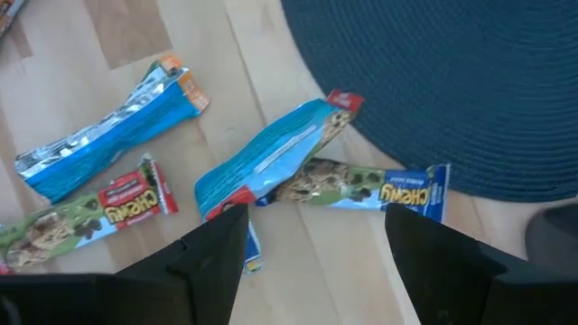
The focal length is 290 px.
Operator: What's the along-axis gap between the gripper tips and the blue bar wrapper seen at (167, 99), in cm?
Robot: 9.0 cm.
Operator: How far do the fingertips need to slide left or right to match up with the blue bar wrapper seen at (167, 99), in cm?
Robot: Looks like 8.7 cm left.
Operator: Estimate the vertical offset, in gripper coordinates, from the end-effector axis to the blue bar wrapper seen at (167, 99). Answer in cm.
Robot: Go 3.0 cm up.
